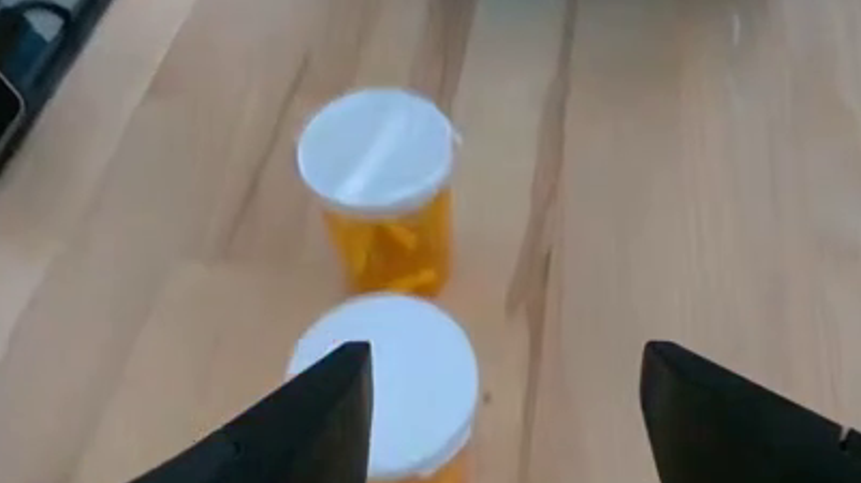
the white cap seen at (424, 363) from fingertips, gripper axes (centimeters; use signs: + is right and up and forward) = (-1.4, -2.6, 4.7)
